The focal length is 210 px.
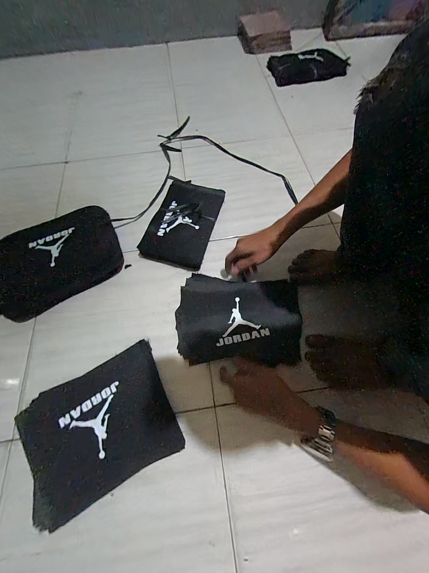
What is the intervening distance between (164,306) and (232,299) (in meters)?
0.164

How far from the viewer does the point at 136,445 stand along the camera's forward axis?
0.380 meters

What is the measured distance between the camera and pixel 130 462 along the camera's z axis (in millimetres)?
368

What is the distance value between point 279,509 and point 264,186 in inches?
30.04

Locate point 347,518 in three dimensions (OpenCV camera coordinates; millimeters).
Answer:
(228, 395, 361)

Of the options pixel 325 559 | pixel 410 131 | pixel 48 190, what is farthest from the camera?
pixel 48 190

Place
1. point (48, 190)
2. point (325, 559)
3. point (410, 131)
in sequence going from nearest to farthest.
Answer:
1. point (410, 131)
2. point (325, 559)
3. point (48, 190)

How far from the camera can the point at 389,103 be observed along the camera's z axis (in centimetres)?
26.5

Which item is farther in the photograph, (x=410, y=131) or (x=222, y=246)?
(x=222, y=246)

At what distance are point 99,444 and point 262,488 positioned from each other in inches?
11.76

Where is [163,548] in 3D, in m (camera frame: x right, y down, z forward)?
(-0.083, 0.430, 0.347)

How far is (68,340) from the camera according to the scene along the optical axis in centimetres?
48.0

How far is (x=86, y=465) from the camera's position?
36.1cm

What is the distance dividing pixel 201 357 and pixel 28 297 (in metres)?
0.433

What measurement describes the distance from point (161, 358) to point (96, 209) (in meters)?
0.435

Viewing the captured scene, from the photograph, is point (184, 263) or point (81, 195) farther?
point (81, 195)

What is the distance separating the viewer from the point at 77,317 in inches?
19.71

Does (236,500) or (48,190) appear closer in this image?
(236,500)

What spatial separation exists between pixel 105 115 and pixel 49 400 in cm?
82.0

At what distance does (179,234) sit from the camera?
0.560 m

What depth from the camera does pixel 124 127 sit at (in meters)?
0.736

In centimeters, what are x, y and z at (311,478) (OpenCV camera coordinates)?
(17.3, 34.2, 37.8)

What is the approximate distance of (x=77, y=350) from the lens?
0.469 meters
